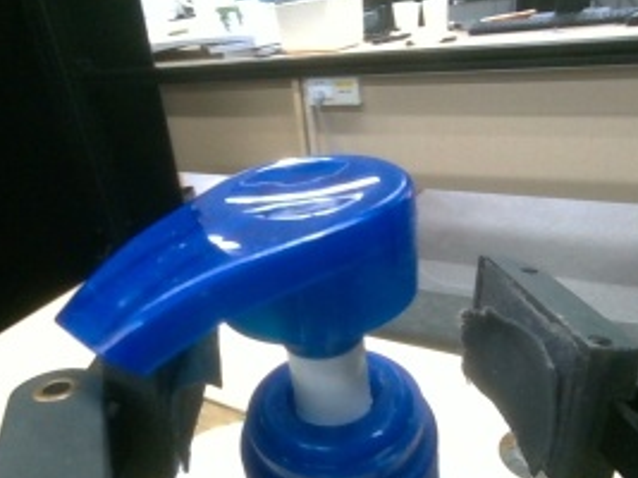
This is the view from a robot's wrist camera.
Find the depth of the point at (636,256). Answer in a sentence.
I'd estimate 1.76m.
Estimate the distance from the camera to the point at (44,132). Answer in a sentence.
It's 1.36m away.
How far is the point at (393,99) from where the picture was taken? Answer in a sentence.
It's roughly 1.52m from the lens.
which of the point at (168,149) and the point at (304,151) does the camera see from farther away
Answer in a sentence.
I'd go with the point at (304,151).
